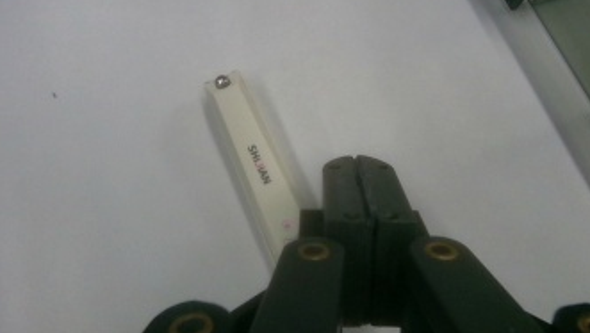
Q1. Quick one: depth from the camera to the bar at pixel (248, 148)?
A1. I'd estimate 11.1 cm.

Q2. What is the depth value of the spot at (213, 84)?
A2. Estimated at 11.7 cm.

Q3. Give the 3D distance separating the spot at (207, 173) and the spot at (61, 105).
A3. Best guess: 5.6 cm.

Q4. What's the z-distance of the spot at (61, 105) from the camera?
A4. 13.1 cm, roughly.

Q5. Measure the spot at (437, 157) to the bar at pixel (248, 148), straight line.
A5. Straight line: 5.8 cm.

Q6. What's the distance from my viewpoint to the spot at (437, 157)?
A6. 11.8 cm or so.

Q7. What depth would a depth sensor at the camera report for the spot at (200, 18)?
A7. 14.0 cm from the camera.

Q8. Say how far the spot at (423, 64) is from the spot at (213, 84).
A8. About 7.0 cm.

